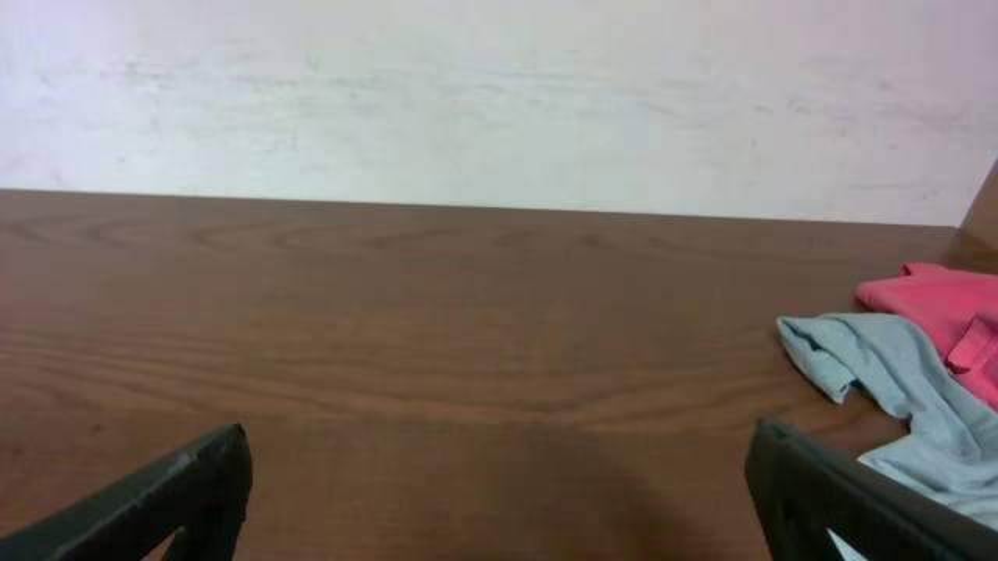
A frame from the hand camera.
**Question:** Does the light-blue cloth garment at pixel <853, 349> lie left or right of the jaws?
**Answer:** Right!

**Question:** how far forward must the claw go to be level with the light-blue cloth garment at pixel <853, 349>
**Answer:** About 24 centimetres, forward only.

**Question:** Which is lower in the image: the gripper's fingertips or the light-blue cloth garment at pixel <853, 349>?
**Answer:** In the image, the gripper's fingertips appear lower than the light-blue cloth garment at pixel <853, 349>.

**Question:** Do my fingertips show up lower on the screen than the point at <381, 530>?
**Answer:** No.

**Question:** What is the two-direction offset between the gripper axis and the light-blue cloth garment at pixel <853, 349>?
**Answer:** Shift 26 centimetres to the right and 12 centimetres down.

